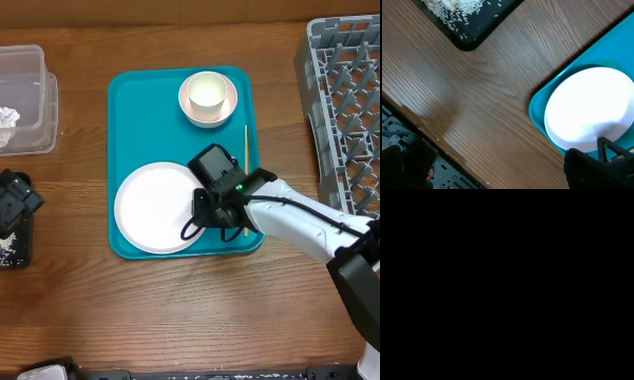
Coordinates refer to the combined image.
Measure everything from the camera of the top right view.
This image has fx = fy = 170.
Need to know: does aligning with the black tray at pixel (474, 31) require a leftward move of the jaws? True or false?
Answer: True
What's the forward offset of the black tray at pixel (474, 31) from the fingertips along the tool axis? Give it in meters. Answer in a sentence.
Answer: In the pointing direction, the distance still to close between the jaws and the black tray at pixel (474, 31) is 0.250 m.
